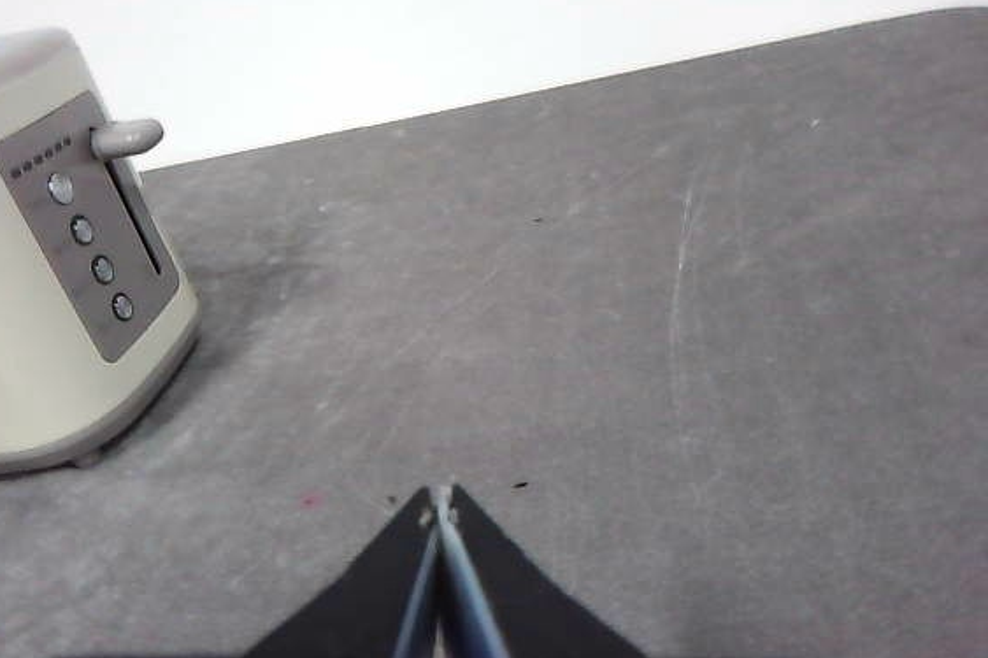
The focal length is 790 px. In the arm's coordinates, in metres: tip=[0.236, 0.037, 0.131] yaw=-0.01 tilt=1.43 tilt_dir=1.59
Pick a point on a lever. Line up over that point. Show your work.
Lever: at (116, 137)
Going straight down, the gripper lands: below the picture
Gap right in the picture: about -0.150 m
Gap up in the picture: about 0.279 m
Picture right, in the arm's axes = (cos(yaw), sin(yaw)) = (cos(-0.01), sin(-0.01)) = (1.000, -0.010)
Picture up, in the arm's axes = (-sin(yaw), cos(yaw)) = (0.010, 1.000)
Move = gap right * picture right + gap up * picture up = -0.150 * (1.000, -0.010) + 0.279 * (0.010, 1.000) = (-0.147, 0.281) m
Goal = tip + move = (0.236, 0.037) + (-0.147, 0.281) = (0.089, 0.318) m
Distance to move = sqrt((-0.147)^2 + 0.281^2) = 0.317 m
Lined up before moving (within 0.02 m)? 0.317 >= 0.02, so no
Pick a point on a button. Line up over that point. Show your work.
Button: at (62, 190)
Going straight down, the gripper lands: below the picture
Gap right in the picture: about -0.172 m
Gap up in the picture: about 0.252 m
Picture right, in the arm's axes = (cos(yaw), sin(yaw)) = (cos(-0.01), sin(-0.01)) = (1.000, -0.010)
Picture up, in the arm's axes = (-sin(yaw), cos(yaw)) = (0.010, 1.000)
Move = gap right * picture right + gap up * picture up = -0.172 * (1.000, -0.010) + 0.252 * (0.010, 1.000) = (-0.169, 0.254) m
Goal = tip + move = (0.236, 0.037) + (-0.169, 0.254) = (0.067, 0.291) m
Distance to move = sqrt((-0.169)^2 + 0.254^2) = 0.305 m
Lined up before moving (within 0.02 m)? 0.305 >= 0.02, so no
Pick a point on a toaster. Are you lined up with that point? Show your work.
Toaster: at (34, 307)
Going straight down, the gripper lands: below the picture
Gap right in the picture: about -0.186 m
Gap up in the picture: about 0.216 m
Picture right, in the arm's axes = (cos(yaw), sin(yaw)) = (cos(-0.01), sin(-0.01)) = (1.000, -0.010)
Picture up, in the arm's axes = (-sin(yaw), cos(yaw)) = (0.010, 1.000)
Move = gap right * picture right + gap up * picture up = -0.186 * (1.000, -0.010) + 0.216 * (0.010, 1.000) = (-0.184, 0.218) m
Goal = tip + move = (0.236, 0.037) + (-0.184, 0.218) = (0.052, 0.255) m
Distance to move = sqrt((-0.184)^2 + 0.218^2) = 0.285 m
Lined up (within 0.02 m)? 0.285 >= 0.02, so no
